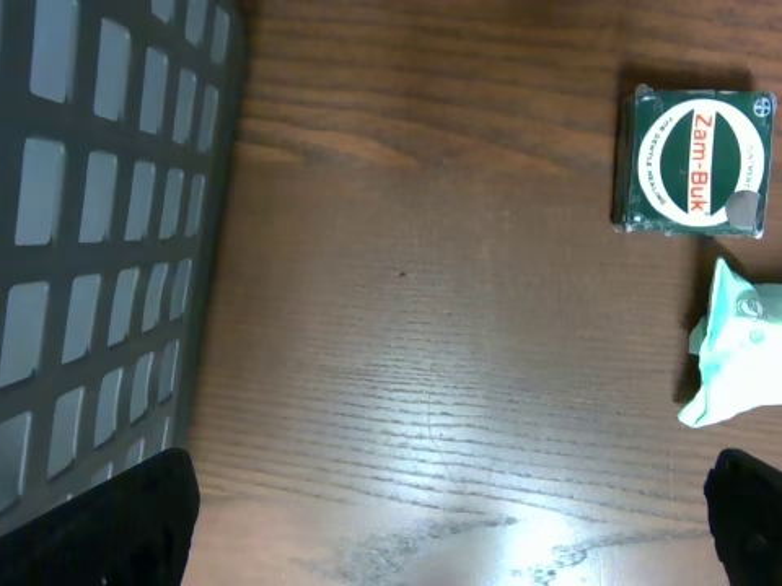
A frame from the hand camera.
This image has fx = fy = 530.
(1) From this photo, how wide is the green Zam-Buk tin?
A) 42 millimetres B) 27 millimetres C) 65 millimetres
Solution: C)
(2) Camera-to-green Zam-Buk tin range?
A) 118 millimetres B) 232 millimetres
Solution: B)
